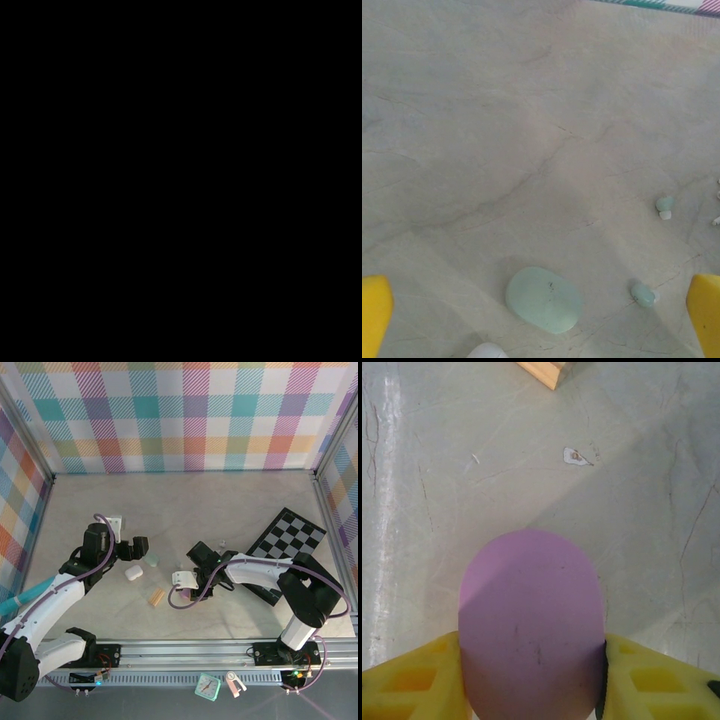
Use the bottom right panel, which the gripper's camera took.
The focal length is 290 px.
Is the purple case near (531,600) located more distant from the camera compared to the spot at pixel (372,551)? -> no
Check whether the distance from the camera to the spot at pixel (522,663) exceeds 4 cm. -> yes
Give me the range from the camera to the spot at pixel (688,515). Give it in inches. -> Close to 4.3 in.
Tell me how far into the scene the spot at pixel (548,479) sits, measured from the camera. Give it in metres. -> I'd say 0.105 m.
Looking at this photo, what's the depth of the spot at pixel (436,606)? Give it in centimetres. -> Depth: 10.2 cm.
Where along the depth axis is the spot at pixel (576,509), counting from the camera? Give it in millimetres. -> 106 mm, roughly.
